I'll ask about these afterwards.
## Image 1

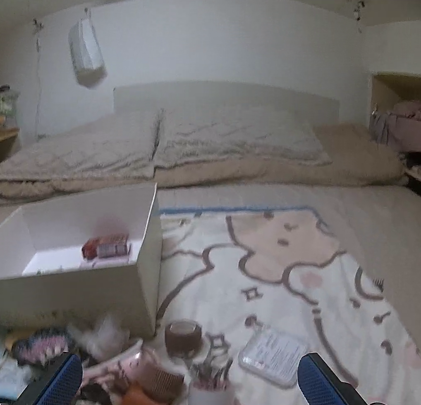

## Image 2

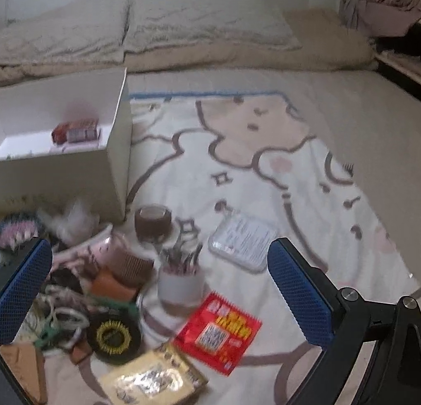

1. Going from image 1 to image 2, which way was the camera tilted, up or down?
down
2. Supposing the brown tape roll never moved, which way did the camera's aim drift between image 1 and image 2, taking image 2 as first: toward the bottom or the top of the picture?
the top
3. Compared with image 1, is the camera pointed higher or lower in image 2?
lower
